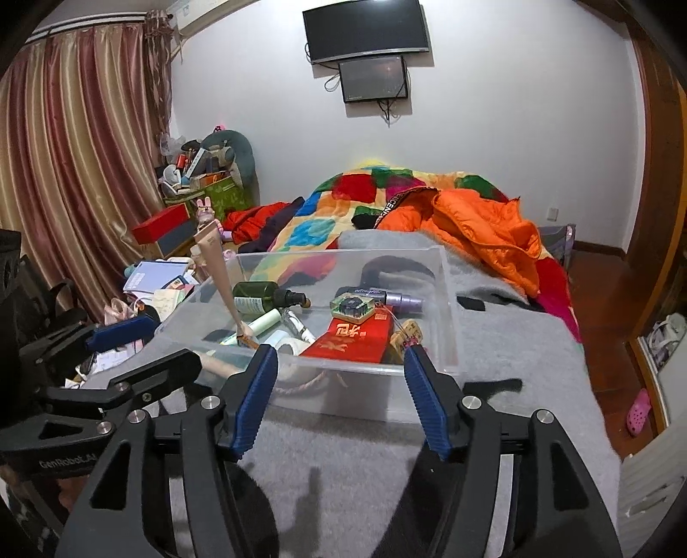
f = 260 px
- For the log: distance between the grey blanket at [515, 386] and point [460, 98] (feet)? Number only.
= 5.5
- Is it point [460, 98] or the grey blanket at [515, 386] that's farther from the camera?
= point [460, 98]
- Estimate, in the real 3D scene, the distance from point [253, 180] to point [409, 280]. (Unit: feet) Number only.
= 6.4
